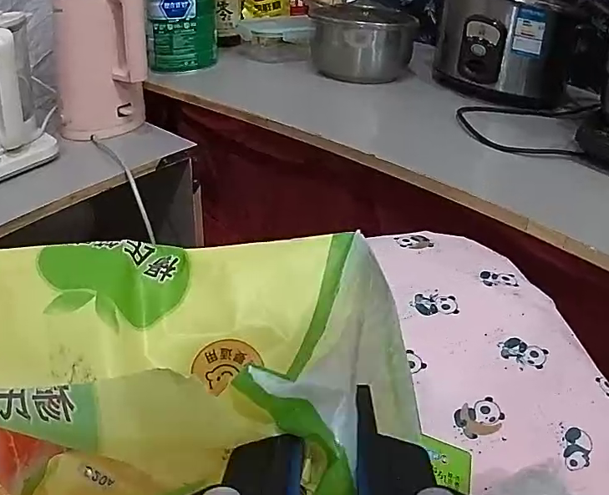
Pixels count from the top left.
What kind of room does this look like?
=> It looks like a kitchen or a home cooking area, with appliances and a pot on a grey countertop.
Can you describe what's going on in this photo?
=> A dark two-fingered gripper is at the bottom of the view, right up against a crumpled yellow and green plastic bag with Chinese characters on it. Beside the bag is a pink surface printed with pandas. Behind them, a grey counter holds a pink kettle, a green can, a metal pot and a silver and black cooker.
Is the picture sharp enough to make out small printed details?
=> It's a little soft, but the larger printed designs are still easy to make out.
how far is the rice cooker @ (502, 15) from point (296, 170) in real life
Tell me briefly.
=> Close to 39.9 cm.
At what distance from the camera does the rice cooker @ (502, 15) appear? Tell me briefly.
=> Close to 68.8 cm.
